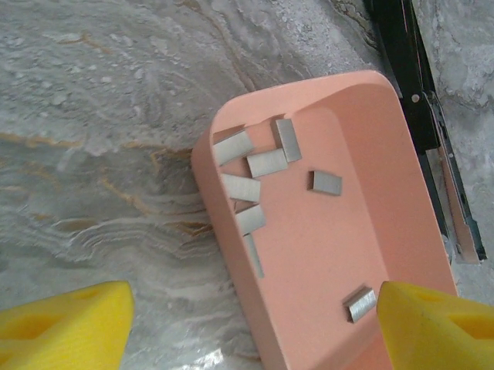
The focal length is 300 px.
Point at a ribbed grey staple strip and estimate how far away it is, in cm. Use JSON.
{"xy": [234, 146], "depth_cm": 16.9}
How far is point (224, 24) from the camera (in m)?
0.179
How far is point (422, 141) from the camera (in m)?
0.234
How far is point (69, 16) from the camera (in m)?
0.138
